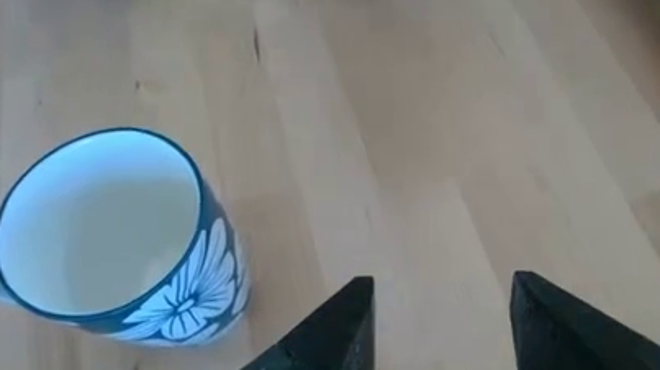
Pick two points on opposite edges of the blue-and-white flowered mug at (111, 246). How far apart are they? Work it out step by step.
Physical size: about 8.4 cm
Opposite edges: (87, 329), (147, 130)
Size in pixels = sqrt((147 - 87)^2 + (329 - 130)^2) = 208 px
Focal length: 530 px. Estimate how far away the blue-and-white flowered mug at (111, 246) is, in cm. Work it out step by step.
Distance = focal length * physical size / size in pixels = 530 * 8.4 / 208 = 21.4 cm
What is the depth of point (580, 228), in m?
0.32
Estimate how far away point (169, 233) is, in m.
0.21
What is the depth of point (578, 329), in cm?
7.8
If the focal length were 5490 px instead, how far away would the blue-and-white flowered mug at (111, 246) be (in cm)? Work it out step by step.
Distance = focal length * physical size / size in pixels = 5490 * 8.4 / 208 = 221.7 cm
